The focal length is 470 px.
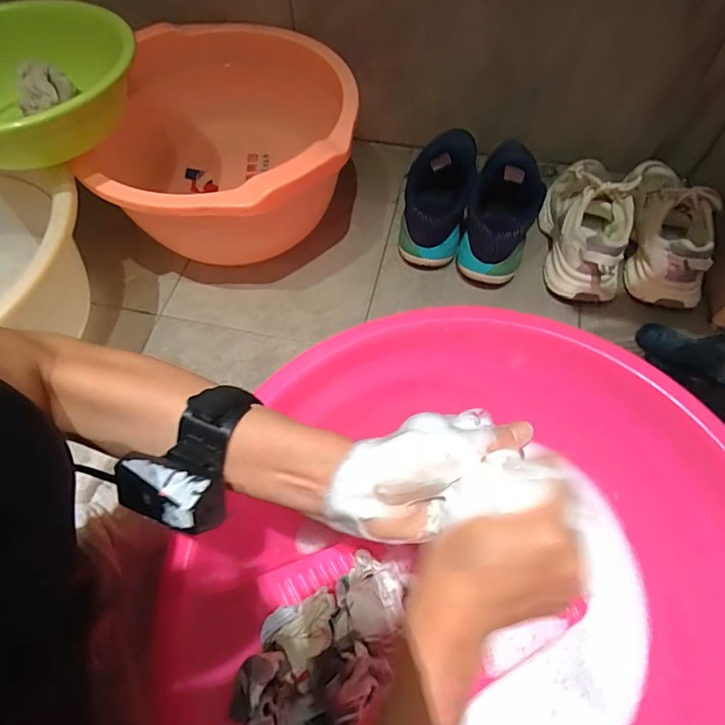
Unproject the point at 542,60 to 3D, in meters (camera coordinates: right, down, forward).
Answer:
(0.276, -0.464, 0.717)

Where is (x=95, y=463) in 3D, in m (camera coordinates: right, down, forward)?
(-0.319, 0.121, 0.559)

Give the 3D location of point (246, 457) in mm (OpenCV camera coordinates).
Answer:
(-74, 60, 296)

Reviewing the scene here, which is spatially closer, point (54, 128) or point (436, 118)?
point (54, 128)

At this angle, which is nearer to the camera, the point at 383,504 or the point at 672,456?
the point at 383,504

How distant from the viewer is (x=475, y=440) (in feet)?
0.95

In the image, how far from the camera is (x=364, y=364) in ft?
1.56

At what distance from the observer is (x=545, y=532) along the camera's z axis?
24.6cm

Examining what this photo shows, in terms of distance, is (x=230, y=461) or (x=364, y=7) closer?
(x=230, y=461)

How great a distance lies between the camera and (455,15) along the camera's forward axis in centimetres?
70.7

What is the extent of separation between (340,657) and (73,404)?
25.6 cm

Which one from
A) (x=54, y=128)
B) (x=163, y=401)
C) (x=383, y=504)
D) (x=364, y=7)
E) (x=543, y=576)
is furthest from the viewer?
(x=364, y=7)

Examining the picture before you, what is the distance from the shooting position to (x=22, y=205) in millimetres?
717

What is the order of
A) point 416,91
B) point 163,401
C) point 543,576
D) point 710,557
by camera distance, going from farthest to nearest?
point 416,91
point 710,557
point 163,401
point 543,576

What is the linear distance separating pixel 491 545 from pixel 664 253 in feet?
1.89

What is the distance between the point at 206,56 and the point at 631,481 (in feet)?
2.78

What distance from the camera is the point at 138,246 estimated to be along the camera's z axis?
741mm

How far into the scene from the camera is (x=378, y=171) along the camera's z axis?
0.84 metres

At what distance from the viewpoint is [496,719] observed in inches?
16.78

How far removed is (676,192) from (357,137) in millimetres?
531

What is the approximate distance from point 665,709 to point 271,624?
350 millimetres

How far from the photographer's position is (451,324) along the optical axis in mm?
483

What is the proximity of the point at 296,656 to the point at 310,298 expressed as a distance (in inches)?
18.70
